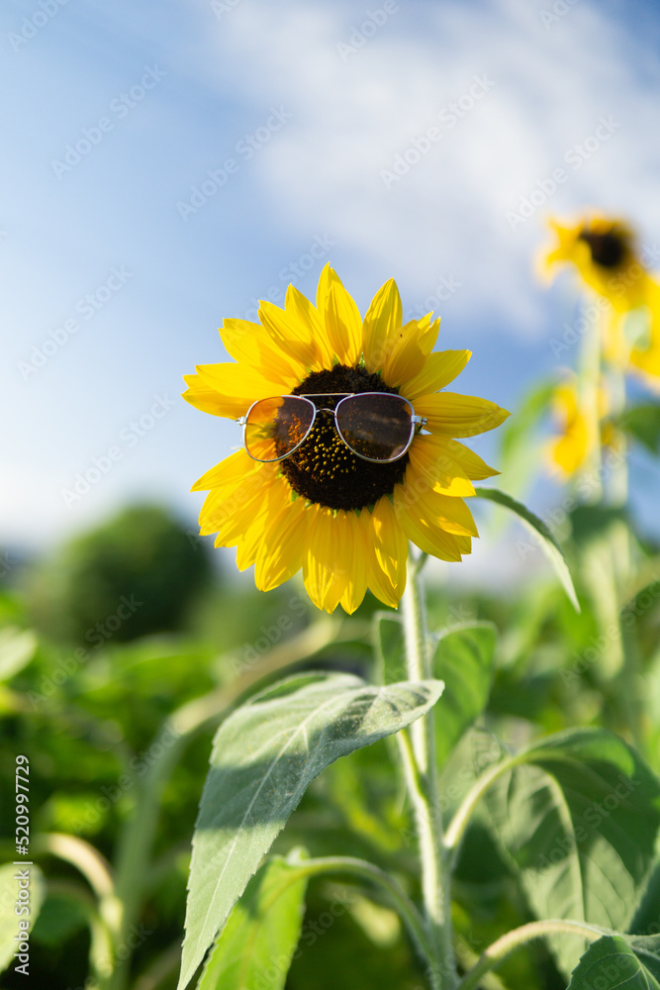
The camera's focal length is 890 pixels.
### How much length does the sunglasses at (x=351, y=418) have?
approximately 12.9 centimeters

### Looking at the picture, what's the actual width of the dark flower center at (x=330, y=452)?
approximately 10.2 centimeters

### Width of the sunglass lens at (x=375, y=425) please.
approximately 5.4 centimeters

